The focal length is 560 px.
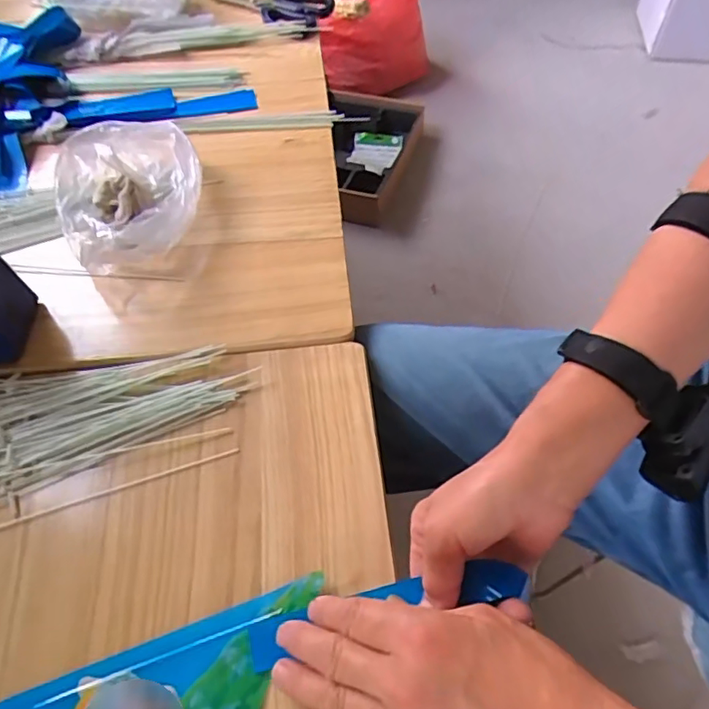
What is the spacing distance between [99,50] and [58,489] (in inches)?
22.70

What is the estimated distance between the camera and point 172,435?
418 mm

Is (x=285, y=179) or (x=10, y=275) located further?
(x=285, y=179)

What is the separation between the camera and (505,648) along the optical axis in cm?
26.2

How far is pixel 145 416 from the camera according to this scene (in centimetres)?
42.4

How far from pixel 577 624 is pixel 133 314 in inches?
29.13

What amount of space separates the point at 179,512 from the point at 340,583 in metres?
0.125

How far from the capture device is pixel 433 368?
455mm

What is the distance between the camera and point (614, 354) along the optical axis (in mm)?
317

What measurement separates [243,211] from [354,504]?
311 mm

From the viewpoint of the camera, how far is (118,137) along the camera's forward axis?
0.558 m

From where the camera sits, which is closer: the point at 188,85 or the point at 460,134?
the point at 188,85

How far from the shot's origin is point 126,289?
19.90 inches

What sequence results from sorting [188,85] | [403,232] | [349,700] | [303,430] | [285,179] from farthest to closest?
[403,232], [188,85], [285,179], [303,430], [349,700]

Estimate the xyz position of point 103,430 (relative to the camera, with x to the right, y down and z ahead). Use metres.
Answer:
(-0.188, 0.057, 0.417)

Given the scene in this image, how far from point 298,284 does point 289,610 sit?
0.264 meters

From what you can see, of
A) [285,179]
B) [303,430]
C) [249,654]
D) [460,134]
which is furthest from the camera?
[460,134]

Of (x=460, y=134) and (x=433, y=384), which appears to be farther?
(x=460, y=134)

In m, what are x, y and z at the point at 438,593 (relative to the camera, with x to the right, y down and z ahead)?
(0.049, 0.139, 0.323)

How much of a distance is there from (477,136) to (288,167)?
0.945 metres

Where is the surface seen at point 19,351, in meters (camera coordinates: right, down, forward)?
(-0.275, -0.003, 0.458)

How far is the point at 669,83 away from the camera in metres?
1.399

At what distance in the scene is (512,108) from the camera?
56.93 inches
